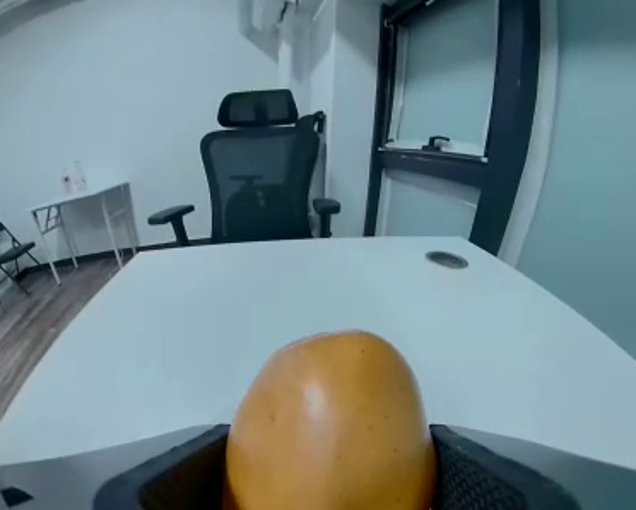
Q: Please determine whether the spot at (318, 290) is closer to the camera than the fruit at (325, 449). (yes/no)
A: no
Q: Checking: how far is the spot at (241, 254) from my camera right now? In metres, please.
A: ~0.402 metres
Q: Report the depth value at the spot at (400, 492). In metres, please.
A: ~0.053 metres
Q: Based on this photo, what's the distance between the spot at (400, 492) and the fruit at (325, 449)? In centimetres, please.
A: ~2.7 centimetres
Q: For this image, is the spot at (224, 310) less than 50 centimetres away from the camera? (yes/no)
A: yes
